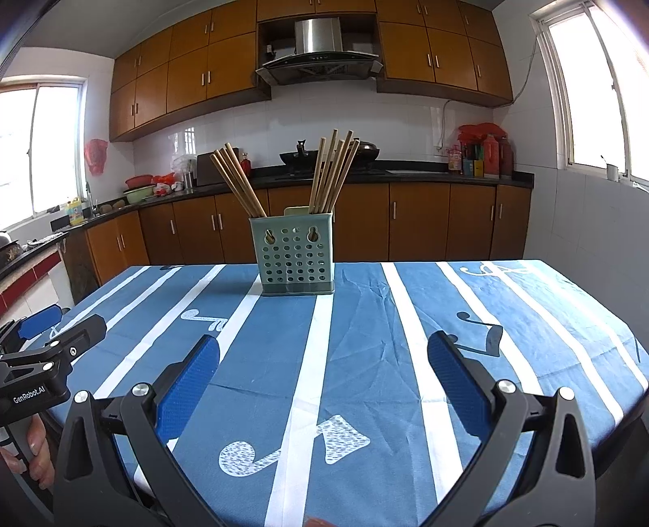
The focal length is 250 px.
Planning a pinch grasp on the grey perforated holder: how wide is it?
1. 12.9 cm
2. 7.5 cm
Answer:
1. 12.9 cm
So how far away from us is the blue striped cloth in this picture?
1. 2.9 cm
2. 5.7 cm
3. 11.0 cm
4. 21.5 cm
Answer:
4. 21.5 cm
